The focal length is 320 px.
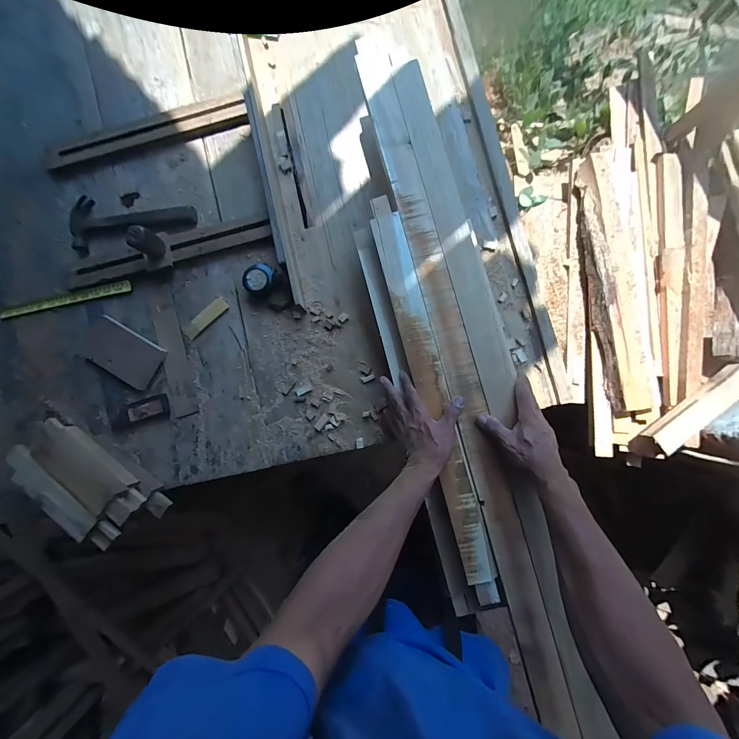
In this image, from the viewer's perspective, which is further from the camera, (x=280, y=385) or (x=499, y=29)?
(x=499, y=29)

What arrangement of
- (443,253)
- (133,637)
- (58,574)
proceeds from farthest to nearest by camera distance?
(133,637) → (58,574) → (443,253)

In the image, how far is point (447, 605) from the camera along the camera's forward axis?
550 millimetres

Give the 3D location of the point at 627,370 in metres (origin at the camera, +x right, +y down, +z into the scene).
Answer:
(0.598, 0.003, 0.752)

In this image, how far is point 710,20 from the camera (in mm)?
1337

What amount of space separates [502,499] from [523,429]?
12.5 cm

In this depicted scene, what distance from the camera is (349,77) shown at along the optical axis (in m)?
0.698

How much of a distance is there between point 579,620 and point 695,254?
91.2 cm

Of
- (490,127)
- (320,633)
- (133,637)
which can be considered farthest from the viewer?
(133,637)

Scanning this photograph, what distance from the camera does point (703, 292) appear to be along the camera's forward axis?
79.4 cm

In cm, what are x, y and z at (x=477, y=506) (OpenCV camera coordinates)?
(17.3, 21.9, 51.8)

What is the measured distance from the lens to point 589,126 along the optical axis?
97.4 centimetres

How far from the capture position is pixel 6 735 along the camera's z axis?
1.276 meters

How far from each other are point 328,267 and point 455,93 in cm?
47.3

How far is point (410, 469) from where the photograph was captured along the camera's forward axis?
0.470 meters

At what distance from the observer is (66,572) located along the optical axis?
1.227 m

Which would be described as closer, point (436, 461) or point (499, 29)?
point (436, 461)

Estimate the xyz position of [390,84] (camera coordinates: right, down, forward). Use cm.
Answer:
(3.7, -50.2, 57.0)

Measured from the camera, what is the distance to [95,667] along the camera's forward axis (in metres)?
1.290

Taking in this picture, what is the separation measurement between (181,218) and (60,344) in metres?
0.373

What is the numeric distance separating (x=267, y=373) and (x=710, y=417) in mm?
984

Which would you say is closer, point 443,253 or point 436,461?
point 436,461

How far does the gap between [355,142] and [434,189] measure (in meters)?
0.266
